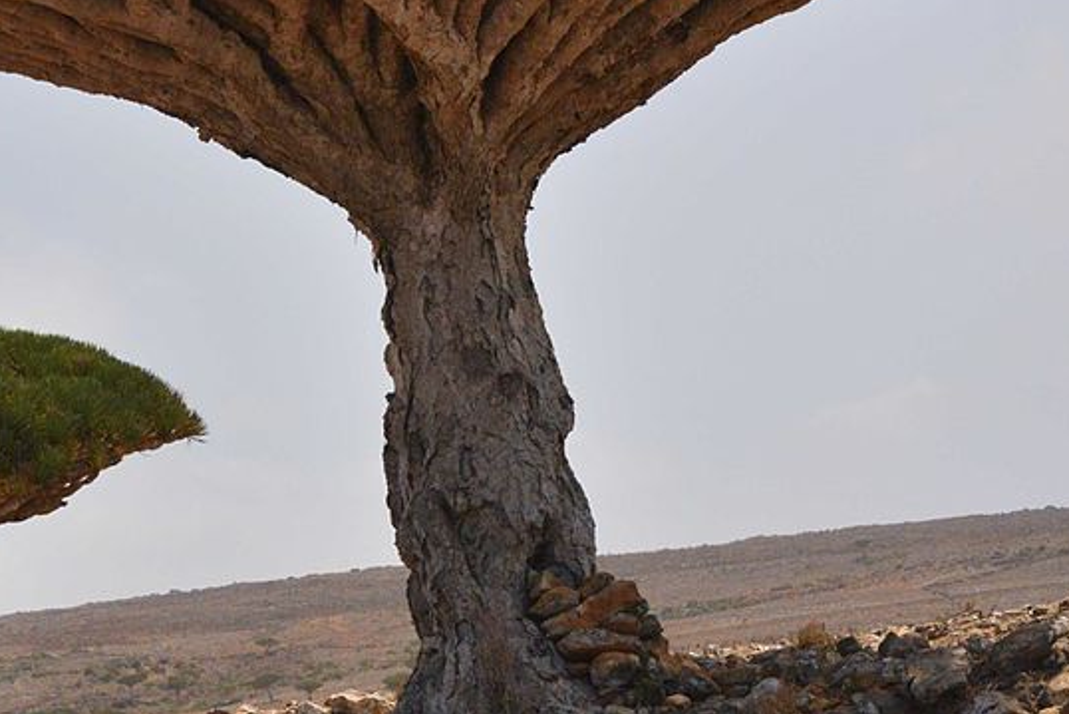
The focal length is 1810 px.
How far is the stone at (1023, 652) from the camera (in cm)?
779.7
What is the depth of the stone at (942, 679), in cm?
781.6
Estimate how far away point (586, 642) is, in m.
7.863
